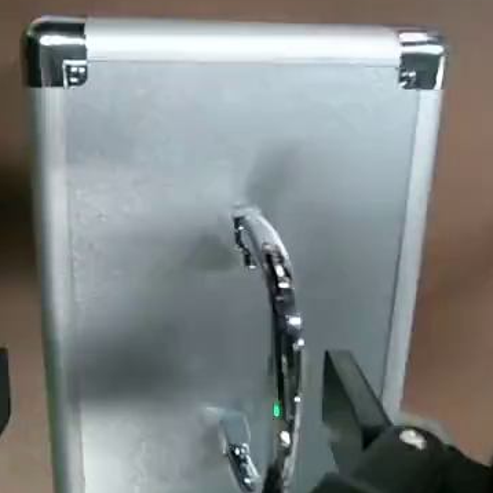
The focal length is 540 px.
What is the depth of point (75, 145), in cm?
18.8
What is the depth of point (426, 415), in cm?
44.3
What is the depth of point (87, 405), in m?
0.215
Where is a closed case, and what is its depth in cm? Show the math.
Position in the image: (154, 260)
Opposite edges: (40, 262), (419, 262)
Apparent size = 419 - 40 = 379 px
Actual size ≈ 15.1 cm
Depth = focal length · actual size / apparent size = 540 · 15.1 / 379 = 21.5 cm
